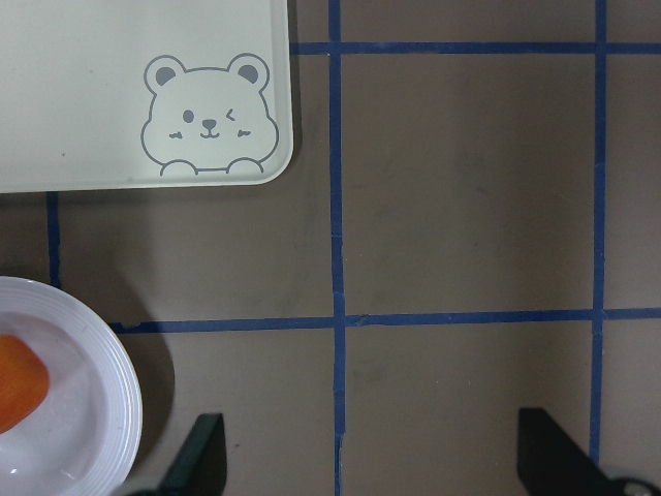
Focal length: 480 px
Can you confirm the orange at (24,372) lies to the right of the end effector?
No.
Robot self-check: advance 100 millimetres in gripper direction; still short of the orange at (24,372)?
Yes.
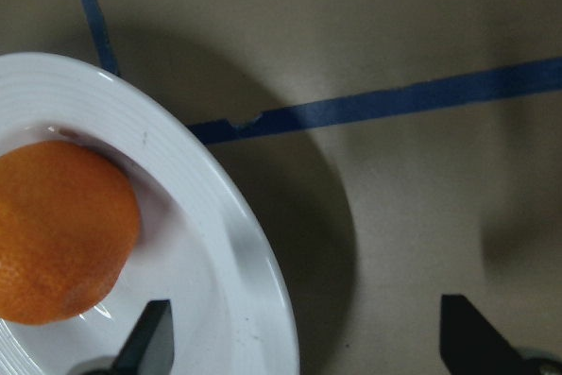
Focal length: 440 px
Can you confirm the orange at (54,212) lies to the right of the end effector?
No.
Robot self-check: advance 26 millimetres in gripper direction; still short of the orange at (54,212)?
No.
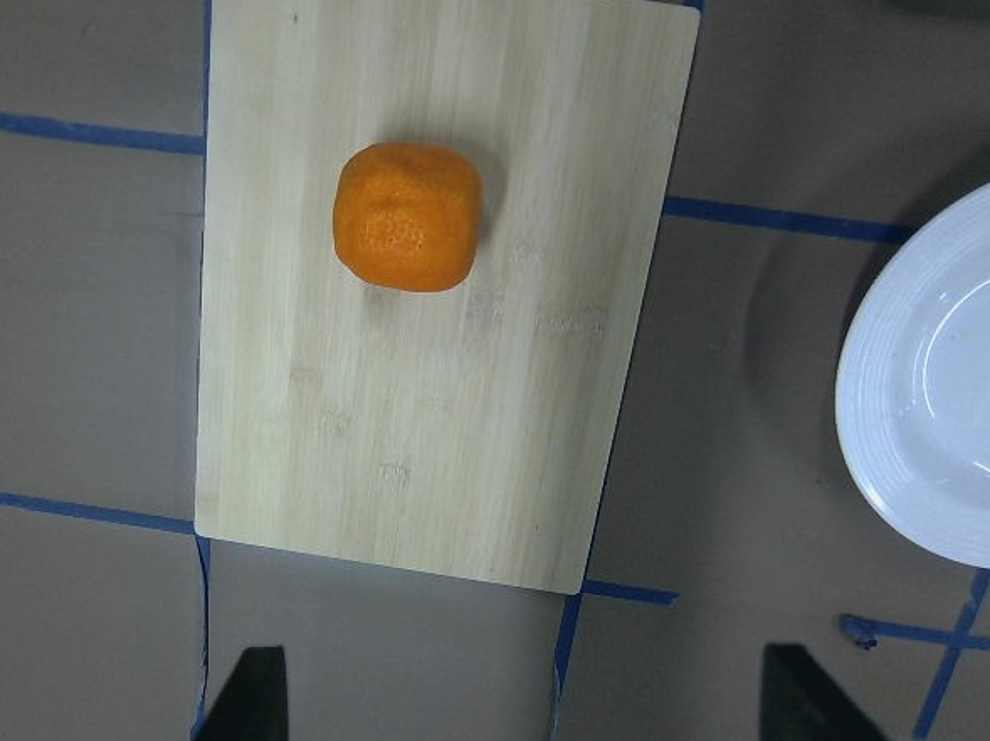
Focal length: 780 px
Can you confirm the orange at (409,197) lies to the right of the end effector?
No.
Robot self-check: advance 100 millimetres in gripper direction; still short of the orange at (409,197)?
Yes.
